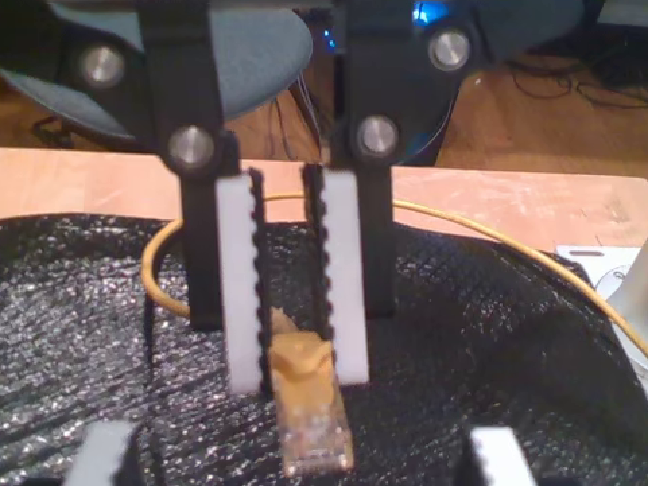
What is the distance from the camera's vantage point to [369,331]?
1.720 feet

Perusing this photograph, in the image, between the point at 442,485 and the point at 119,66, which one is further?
the point at 442,485

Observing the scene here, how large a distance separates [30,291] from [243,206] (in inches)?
14.97

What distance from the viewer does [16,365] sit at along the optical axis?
0.453m

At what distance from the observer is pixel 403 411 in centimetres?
48.3

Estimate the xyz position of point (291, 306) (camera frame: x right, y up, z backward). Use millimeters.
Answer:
(-21, -41, -527)

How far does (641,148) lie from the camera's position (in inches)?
96.02

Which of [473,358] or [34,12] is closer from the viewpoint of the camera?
[34,12]

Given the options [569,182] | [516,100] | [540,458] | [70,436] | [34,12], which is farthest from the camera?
[516,100]

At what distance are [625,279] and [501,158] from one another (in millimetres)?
1653

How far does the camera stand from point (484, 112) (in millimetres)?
2467

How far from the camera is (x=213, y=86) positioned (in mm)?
139

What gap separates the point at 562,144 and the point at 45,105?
1.615 meters

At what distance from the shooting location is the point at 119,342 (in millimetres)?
476

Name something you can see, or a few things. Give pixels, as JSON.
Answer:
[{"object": "plug", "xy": [314, 436]}]

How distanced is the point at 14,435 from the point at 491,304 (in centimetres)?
31.1

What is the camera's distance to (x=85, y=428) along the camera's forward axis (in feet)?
1.421

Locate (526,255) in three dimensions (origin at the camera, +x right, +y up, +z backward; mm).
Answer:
(147, -9, -601)
